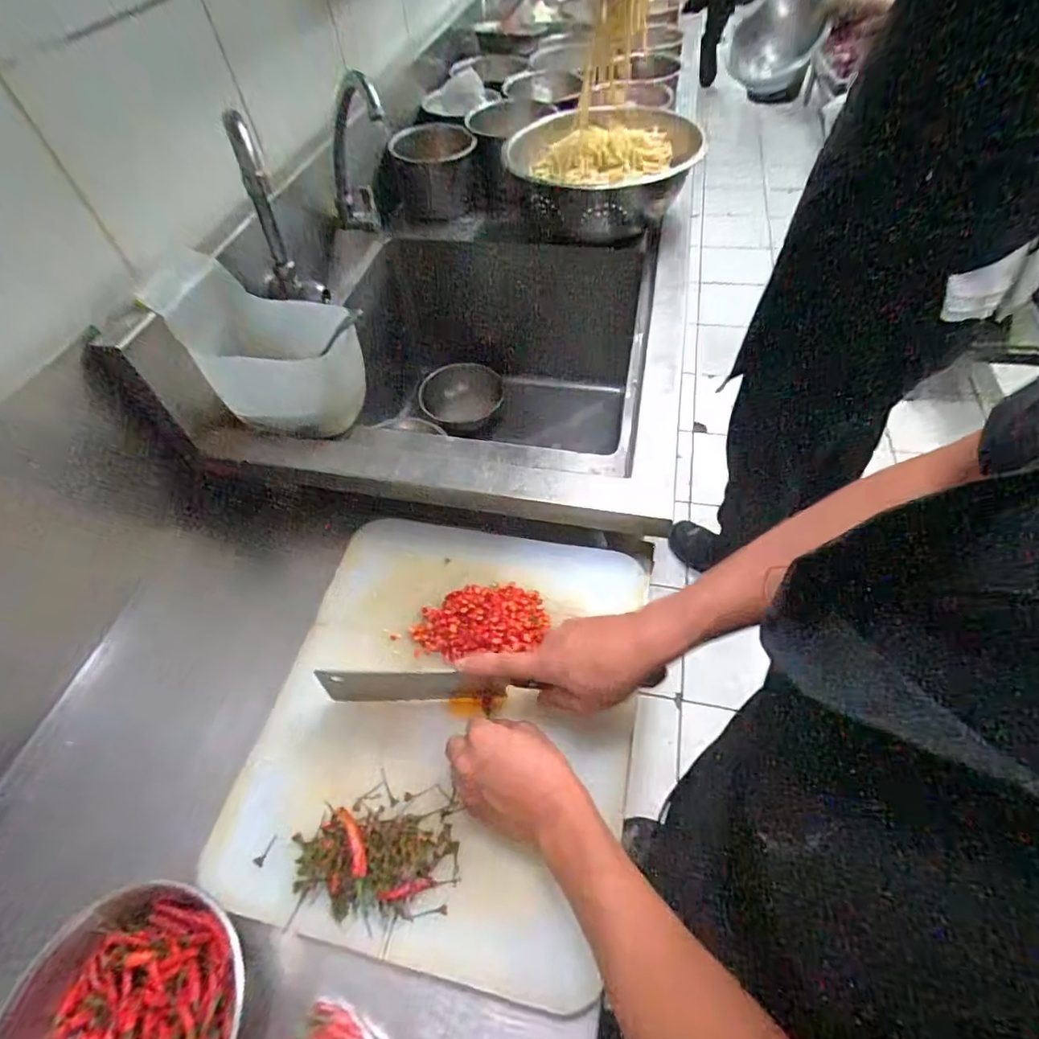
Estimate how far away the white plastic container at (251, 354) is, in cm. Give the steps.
Edges: (136, 297), (366, 383)
Physical size ≈ 28.8 cm
Size in pixels = √((366 - 136)² + (383 - 297)²) = 246 px
Focal length ≈ 540 px
Distance = focal length × physical size / size in pixels = 540 × 28.8 / 246 = 63.2 cm
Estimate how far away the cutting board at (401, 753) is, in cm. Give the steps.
Edges: (458, 528), (395, 965)
Physical size ≈ 42.6 cm
Size in pixels = √((458 - 395)² + (965 - 528)²) = 442 px
Distance = focal length × physical size / size in pixels = 540 × 42.6 / 442 = 52.0 cm
